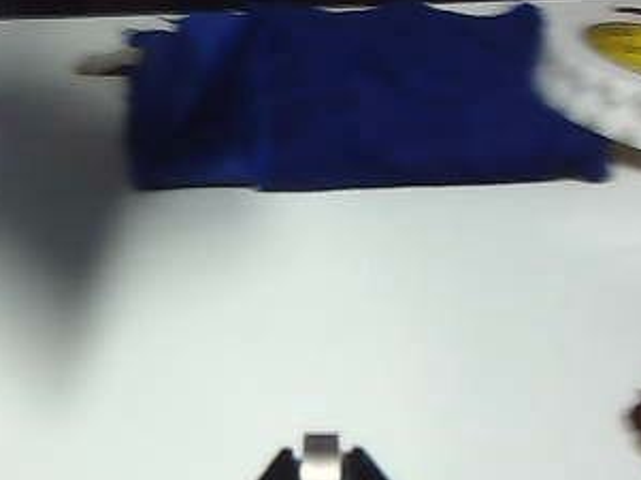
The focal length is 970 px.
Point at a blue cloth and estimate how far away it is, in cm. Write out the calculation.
Location: (399, 94)
Endpoints: (131, 103), (533, 90)
Size in pixels = sqrt((533 - 131)**2 + (103 - 90)**2) = 402 px
Physical size ~ 19.7 cm
Depth = focal length * physical size / size in pixels = 970 * 19.7 / 402 = 47.5 cm
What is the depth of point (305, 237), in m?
0.383
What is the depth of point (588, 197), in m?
0.401
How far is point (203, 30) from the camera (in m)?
0.569
